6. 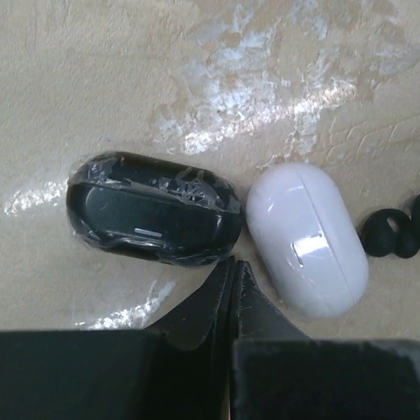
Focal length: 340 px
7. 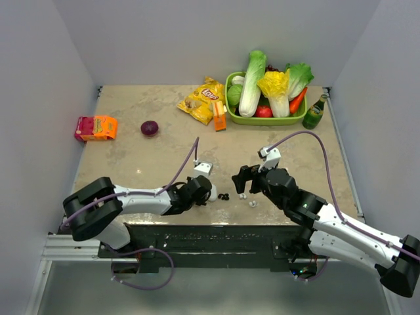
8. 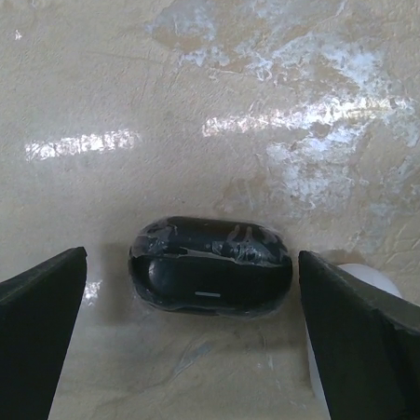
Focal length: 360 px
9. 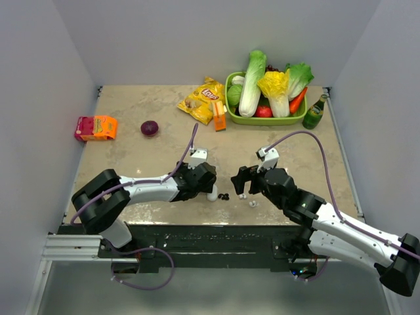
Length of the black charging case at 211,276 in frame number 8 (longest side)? 6.4 centimetres
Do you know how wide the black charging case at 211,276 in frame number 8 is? 3.7 centimetres
